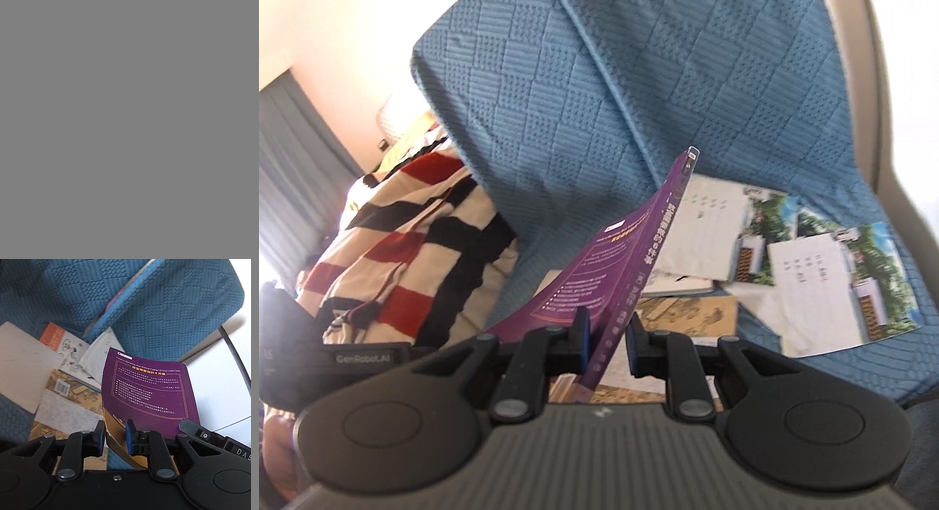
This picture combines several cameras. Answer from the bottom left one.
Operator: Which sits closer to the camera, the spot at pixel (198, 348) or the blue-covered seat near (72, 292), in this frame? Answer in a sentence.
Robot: I'd say the blue-covered seat near (72, 292).
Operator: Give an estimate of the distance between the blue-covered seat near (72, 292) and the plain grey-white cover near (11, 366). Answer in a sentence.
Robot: That's roughly 0.269m.
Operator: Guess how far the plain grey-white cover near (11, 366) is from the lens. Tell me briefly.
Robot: About 0.322m from the camera.
